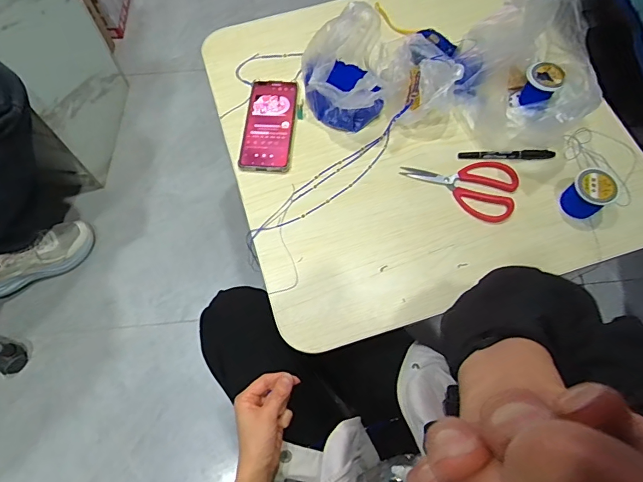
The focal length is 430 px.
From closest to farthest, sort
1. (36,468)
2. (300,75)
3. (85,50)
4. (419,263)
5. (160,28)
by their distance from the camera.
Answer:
(419,263), (300,75), (36,468), (85,50), (160,28)

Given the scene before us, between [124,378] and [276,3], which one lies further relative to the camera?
[276,3]

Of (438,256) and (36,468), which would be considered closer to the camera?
(438,256)

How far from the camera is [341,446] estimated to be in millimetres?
356

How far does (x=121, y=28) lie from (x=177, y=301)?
3.068 feet

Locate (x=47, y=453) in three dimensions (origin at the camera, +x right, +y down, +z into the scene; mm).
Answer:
(-617, 479, 974)

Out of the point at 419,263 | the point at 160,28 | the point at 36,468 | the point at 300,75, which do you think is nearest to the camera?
the point at 419,263

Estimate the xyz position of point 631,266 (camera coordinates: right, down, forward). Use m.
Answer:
(0.728, 0.061, 1.016)

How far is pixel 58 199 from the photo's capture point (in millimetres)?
1169

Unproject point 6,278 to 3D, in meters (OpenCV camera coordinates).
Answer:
(-0.756, 0.091, 1.036)

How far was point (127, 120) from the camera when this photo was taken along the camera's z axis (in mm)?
1299

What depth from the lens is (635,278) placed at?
1.04 m

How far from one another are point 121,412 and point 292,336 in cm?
67.9

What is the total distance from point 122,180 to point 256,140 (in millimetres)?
745

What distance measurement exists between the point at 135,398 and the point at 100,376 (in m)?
0.10

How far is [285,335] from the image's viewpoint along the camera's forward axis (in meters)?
0.56

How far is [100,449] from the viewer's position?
38.28 inches

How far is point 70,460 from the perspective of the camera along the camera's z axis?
3.166 ft

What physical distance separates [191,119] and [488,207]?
1.01 metres

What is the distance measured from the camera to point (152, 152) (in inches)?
50.52

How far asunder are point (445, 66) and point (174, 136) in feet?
3.02

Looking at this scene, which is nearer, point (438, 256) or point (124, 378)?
point (438, 256)

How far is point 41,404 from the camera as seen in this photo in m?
1.00
